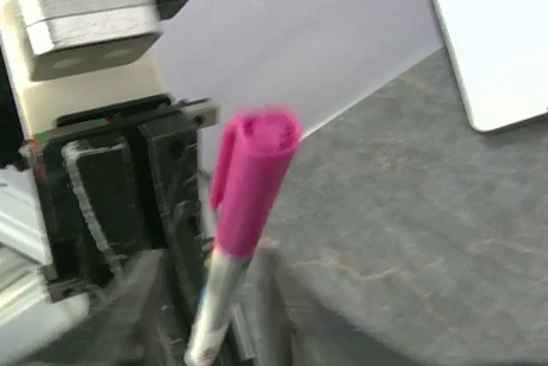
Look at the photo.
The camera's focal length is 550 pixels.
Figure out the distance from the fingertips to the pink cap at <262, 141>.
I'd put it at 69 mm.
